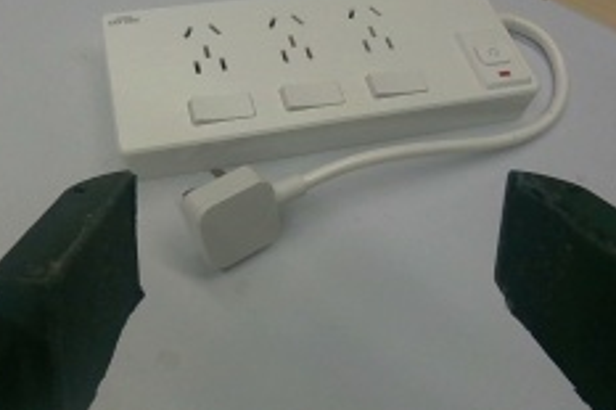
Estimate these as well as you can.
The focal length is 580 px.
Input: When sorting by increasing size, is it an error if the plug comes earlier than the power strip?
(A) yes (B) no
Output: B
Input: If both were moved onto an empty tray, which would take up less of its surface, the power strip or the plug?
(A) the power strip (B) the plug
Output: B
